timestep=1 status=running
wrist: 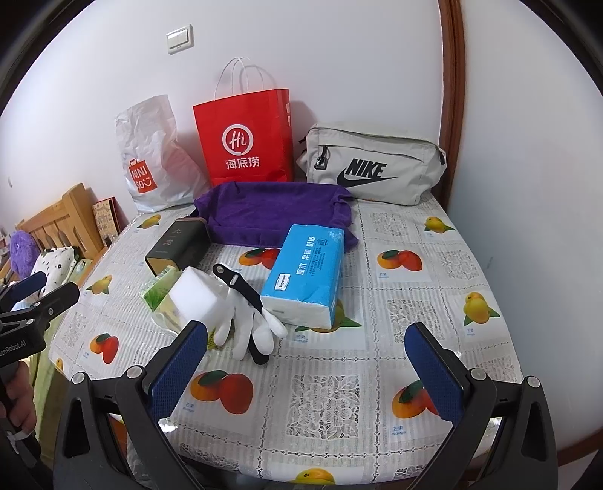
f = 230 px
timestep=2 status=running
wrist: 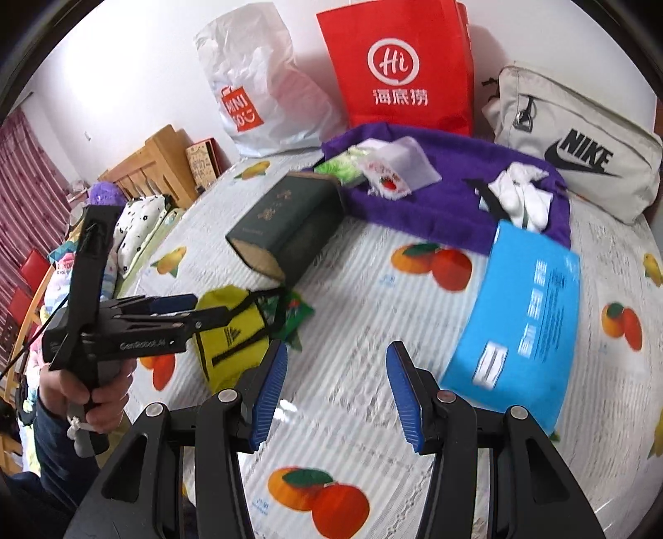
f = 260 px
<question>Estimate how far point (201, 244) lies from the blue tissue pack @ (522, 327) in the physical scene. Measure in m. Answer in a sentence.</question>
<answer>Measured in 3D, the distance from the blue tissue pack @ (522, 327) to point (201, 244) is 0.418 m.</answer>
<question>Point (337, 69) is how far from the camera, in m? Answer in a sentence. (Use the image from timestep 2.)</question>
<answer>The range from the camera to point (337, 69) is 0.332 m.</answer>
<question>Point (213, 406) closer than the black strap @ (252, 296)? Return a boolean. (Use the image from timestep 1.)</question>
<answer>True</answer>
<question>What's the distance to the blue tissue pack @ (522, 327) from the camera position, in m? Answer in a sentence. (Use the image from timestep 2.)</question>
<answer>The z-distance from the camera to the blue tissue pack @ (522, 327) is 0.130 m.</answer>
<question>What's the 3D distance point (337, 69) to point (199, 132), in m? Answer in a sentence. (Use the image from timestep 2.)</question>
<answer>Going straight from point (337, 69) to point (199, 132) covers 0.644 m.</answer>
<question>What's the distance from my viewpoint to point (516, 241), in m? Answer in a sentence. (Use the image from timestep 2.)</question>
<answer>The camera sees point (516, 241) at a depth of 0.168 m.</answer>
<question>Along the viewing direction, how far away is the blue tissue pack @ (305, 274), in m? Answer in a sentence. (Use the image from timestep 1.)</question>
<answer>The scene depth at the blue tissue pack @ (305, 274) is 0.296 m.</answer>
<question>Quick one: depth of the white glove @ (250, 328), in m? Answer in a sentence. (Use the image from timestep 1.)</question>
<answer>The white glove @ (250, 328) has a depth from the camera of 0.285 m.</answer>
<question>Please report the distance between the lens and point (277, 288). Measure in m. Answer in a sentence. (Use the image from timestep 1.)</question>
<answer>Looking through the camera, point (277, 288) is about 0.285 m away.</answer>
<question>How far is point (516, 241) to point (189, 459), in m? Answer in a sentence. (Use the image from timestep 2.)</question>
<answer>The distance of point (516, 241) from point (189, 459) is about 0.356 m.</answer>
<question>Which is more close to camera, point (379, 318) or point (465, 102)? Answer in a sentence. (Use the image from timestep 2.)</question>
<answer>Depth-wise, of point (379, 318) and point (465, 102), the nearer is point (379, 318).</answer>
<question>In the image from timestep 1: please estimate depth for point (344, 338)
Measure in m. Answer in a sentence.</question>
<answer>Along the camera's viewing axis, point (344, 338) is 0.286 m out.</answer>
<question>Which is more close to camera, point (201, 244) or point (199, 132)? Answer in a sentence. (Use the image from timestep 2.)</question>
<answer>Comparing point (201, 244) and point (199, 132), the smaller distance from the camera belongs to point (201, 244).</answer>
